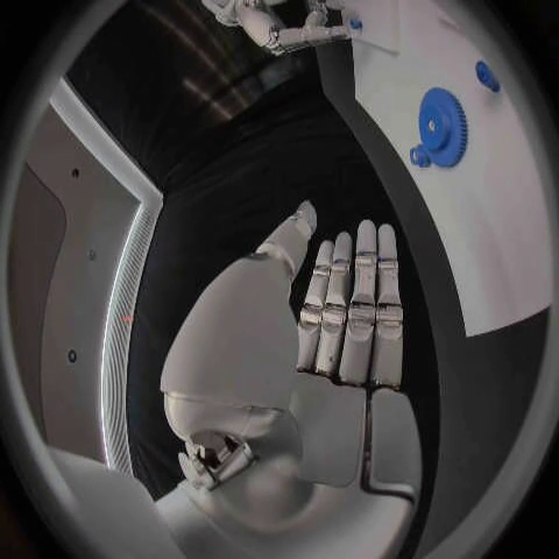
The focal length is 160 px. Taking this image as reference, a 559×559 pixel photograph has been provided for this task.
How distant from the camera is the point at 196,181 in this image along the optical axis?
3.924 ft

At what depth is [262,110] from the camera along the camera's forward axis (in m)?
0.982

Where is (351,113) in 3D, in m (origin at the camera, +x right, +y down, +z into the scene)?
(0.163, -0.312, 0.272)

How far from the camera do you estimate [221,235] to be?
0.887 m

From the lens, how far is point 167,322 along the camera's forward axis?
85.2 centimetres

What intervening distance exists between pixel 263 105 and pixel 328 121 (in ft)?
1.705

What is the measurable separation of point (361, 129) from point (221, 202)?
938 mm

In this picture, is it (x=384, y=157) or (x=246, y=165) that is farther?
(x=246, y=165)

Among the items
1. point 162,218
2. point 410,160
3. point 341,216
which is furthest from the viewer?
point 162,218

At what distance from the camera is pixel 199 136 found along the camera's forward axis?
1065mm

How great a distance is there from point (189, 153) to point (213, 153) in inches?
9.64

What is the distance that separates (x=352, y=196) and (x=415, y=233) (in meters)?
0.612

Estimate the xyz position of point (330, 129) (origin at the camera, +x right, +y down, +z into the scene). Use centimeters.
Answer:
(33.0, -81.6, 86.9)

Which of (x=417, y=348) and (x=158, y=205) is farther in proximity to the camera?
(x=158, y=205)

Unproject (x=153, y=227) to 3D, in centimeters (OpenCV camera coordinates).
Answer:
(-129.1, -41.0, 124.4)

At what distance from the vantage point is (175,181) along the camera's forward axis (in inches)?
52.90

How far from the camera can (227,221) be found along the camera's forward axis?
2.960 feet

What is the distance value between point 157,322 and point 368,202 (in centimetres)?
139.1

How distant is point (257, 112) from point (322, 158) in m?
0.684

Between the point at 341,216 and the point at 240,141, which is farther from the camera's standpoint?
the point at 240,141

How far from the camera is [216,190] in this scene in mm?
1039

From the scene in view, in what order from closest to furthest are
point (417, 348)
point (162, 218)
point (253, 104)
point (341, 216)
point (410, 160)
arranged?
point (410, 160) < point (417, 348) < point (341, 216) < point (253, 104) < point (162, 218)

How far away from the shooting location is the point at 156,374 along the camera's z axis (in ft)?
2.536
